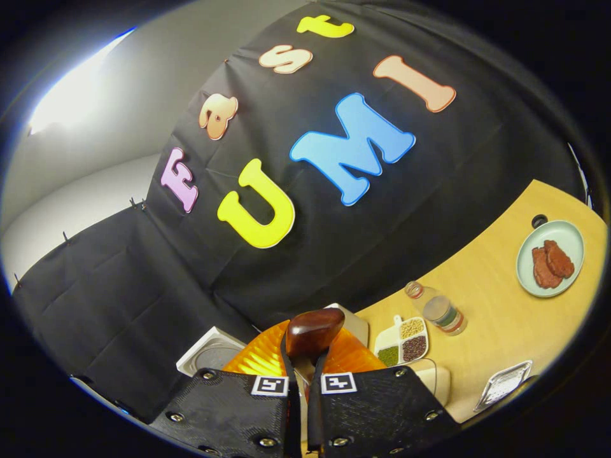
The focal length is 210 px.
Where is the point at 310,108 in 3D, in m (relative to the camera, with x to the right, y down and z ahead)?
(0.021, -0.495, 0.626)

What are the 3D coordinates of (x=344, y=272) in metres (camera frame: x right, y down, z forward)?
(0.154, 0.197, 0.795)

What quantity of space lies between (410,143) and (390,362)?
73.8cm

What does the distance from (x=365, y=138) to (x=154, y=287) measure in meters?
1.322

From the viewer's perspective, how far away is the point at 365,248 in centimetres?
73.3

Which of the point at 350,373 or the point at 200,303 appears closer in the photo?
the point at 350,373

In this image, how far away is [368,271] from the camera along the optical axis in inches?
29.87

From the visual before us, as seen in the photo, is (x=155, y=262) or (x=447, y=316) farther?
(x=155, y=262)

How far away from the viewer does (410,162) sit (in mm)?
578

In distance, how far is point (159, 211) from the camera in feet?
3.070

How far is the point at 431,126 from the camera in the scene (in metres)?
0.500

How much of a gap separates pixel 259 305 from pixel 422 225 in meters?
0.817

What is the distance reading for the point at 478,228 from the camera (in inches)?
21.38

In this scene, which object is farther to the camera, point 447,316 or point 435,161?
point 435,161

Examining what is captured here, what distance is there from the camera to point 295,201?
765 mm

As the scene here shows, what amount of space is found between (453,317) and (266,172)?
0.791m

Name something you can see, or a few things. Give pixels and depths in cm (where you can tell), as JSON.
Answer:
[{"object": "small bottle", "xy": [439, 310], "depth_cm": 28.6}, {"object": "counter", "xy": [498, 299]}]

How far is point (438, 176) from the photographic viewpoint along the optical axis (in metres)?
0.554
